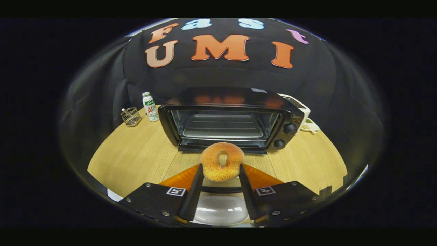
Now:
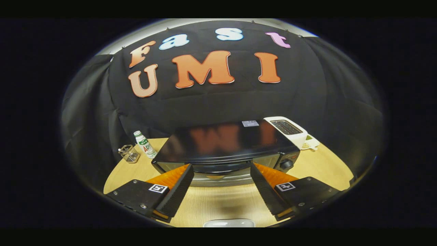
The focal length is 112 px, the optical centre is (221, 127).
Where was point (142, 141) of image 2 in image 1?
[149, 101]
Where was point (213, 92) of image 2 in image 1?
[227, 67]
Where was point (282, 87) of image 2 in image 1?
[293, 73]
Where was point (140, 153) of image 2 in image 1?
[142, 117]
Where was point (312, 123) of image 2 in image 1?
[316, 115]
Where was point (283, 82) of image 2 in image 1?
[294, 69]
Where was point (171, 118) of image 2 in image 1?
[181, 88]
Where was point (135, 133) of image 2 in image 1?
[144, 93]
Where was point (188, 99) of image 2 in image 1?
[200, 70]
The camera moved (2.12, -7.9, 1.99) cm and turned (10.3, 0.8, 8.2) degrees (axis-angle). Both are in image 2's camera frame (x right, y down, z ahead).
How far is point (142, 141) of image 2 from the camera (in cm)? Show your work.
In image 1: (149, 101)
Lens distortion: too large to triangulate
Depth ≈ 46.6 cm
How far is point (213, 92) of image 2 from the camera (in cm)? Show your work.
In image 1: (227, 67)
Lens distortion: too large to triangulate
Depth ≈ 70.4 cm
